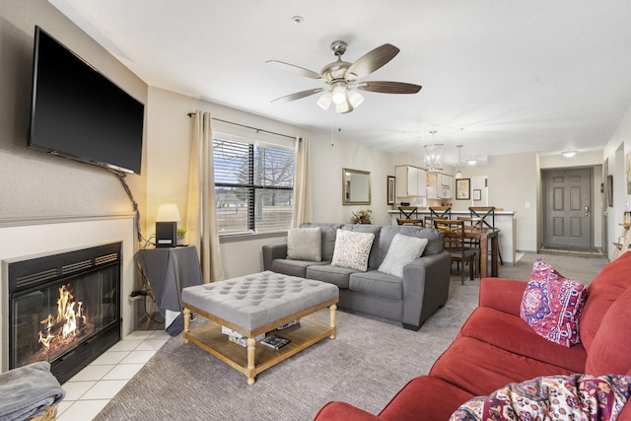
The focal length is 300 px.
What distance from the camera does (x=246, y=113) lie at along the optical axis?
163 inches

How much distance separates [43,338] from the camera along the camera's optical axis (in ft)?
6.24

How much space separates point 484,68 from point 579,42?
67 centimetres

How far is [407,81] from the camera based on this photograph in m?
3.11

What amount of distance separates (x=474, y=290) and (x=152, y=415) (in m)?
3.83

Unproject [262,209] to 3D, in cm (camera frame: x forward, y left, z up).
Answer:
(436, 77, 1)

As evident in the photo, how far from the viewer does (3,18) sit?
5.34ft

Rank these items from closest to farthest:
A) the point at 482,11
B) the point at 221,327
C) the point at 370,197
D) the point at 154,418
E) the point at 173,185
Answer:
the point at 154,418 → the point at 482,11 → the point at 221,327 → the point at 173,185 → the point at 370,197

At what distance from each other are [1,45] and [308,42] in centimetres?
187

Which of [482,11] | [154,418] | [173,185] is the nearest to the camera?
[154,418]

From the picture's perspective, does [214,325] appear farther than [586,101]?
No

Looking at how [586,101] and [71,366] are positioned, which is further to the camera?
[586,101]

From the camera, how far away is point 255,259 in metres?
4.24

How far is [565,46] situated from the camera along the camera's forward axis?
2.40m

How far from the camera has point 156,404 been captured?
1742 millimetres

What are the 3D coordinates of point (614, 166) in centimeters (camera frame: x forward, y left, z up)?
(504, -506, 75)

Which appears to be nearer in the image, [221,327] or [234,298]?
[234,298]

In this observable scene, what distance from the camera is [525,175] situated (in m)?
7.04

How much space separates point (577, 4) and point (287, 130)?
11.5 ft

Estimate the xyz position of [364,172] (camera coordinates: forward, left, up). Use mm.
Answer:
(6246, -1022, 805)

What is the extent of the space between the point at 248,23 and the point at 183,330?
2516mm

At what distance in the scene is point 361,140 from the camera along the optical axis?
229 inches

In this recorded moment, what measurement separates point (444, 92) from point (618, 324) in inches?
118
